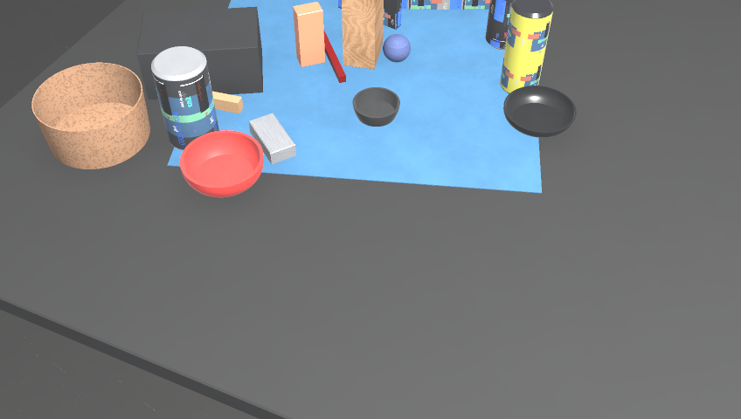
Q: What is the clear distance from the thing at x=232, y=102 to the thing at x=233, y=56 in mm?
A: 10
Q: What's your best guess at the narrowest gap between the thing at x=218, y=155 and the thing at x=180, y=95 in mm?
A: 6
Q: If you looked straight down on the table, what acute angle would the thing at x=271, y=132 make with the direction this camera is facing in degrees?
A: 29
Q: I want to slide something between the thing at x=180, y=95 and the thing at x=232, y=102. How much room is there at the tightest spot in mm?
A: 24
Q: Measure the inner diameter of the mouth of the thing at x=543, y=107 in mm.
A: 91
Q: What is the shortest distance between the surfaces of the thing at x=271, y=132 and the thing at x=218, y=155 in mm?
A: 10
